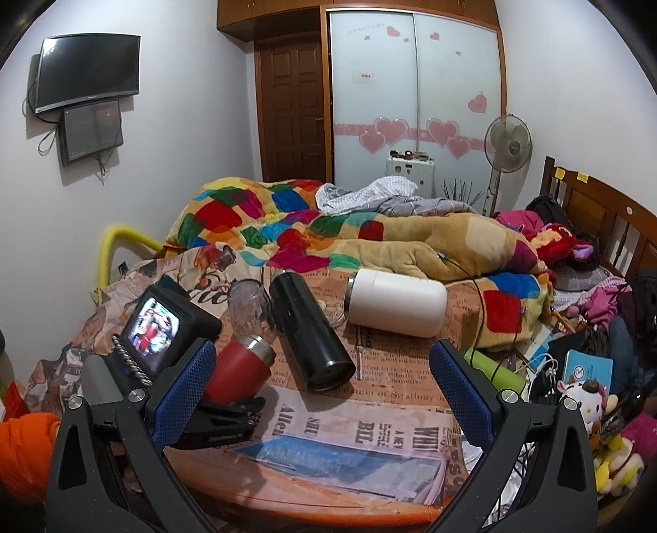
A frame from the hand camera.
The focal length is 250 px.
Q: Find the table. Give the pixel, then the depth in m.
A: (369, 394), 0.280 metres
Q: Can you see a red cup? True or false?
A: true
